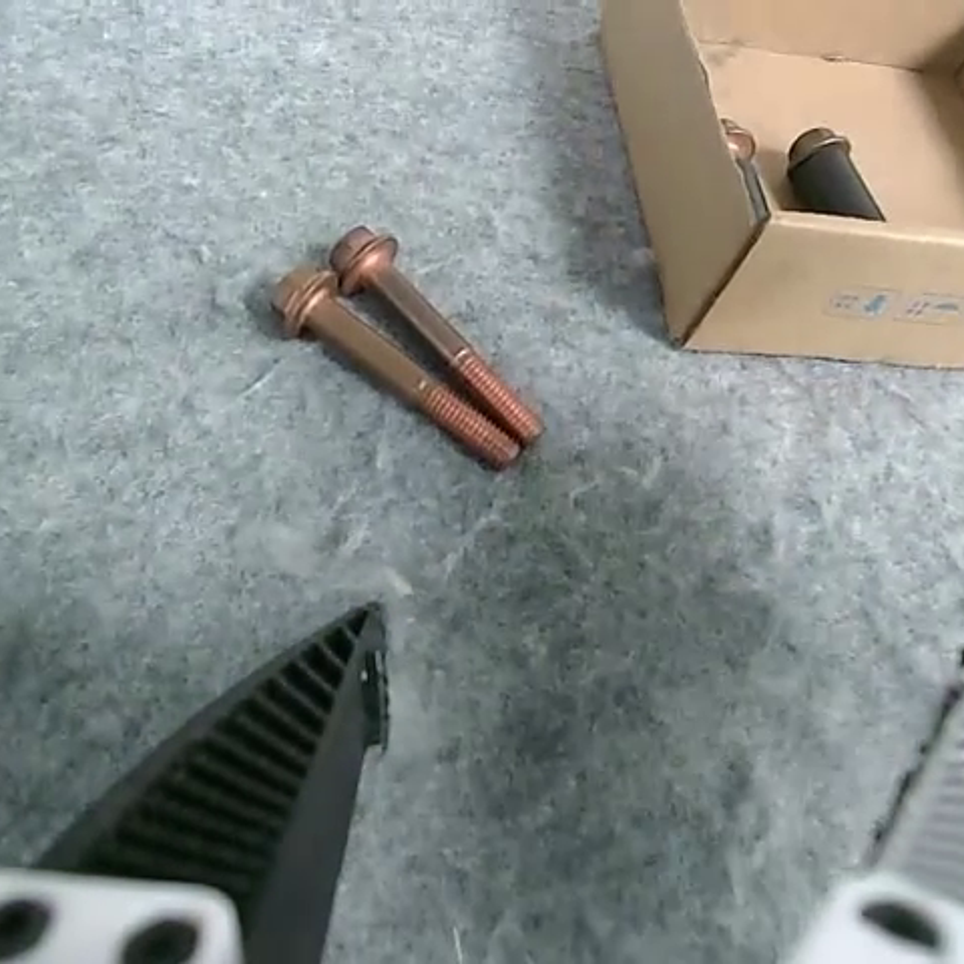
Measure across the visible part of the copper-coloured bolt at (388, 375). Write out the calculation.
Physical size ≈ 6.9 cm
Edge pixels: (283, 278), (476, 457)
Size in the image = sqrt((476 - 283)^2 + (457 - 278)^2) = 263 px
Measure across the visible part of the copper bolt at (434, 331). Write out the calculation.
Physical size ≈ 7.6 cm
Edge pixels: (341, 238), (537, 434)
Size in the image = sqrt((537 - 341)^2 + (434 - 238)^2) = 277 px
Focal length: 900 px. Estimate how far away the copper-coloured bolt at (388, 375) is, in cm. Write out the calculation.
Distance from the camera = focal length * physical size / size in the image = 900 * 6.9 / 263 = 23.6 cm
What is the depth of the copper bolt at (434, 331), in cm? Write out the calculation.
Distance from the camera = focal length * physical size / size in the image = 900 * 7.6 / 277 = 24.7 cm
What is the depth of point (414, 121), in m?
0.298
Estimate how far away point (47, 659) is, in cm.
19.0
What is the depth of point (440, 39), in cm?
32.3
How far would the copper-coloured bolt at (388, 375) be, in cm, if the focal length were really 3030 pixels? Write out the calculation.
Distance from the camera = focal length * physical size / size in the image = 3030 * 6.9 / 263 = 79.5 cm
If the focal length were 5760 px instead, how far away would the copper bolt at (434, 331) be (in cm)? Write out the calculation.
Distance from the camera = focal length * physical size / size in the image = 5760 * 7.6 / 277 = 158.0 cm
